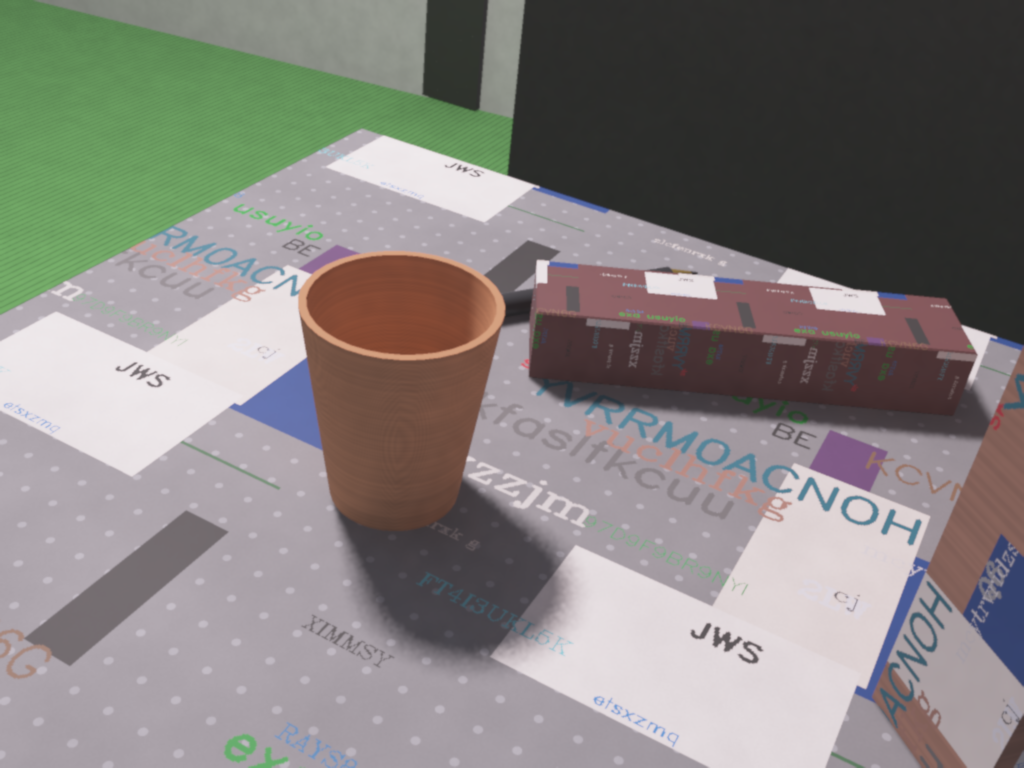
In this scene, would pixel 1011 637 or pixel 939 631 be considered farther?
pixel 939 631

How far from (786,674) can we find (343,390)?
0.186 meters

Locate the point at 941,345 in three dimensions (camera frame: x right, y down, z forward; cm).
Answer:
(19.9, -1.8, 51.8)

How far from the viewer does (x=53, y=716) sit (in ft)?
1.159

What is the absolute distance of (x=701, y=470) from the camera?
19.11 inches

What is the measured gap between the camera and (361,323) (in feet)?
1.450

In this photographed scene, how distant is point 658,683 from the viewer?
38.7 centimetres

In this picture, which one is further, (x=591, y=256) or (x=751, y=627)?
(x=591, y=256)

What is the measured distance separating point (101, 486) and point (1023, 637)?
13.11 inches

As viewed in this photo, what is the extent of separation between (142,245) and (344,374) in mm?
261

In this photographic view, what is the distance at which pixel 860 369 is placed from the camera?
1.713 ft

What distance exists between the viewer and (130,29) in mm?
3527

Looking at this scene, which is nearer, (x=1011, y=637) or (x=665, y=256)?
(x=1011, y=637)

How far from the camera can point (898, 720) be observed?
1.238ft

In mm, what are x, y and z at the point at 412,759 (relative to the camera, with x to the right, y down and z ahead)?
(-31, 119, 353)

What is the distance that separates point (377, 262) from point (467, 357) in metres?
0.070

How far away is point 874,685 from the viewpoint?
0.396 m
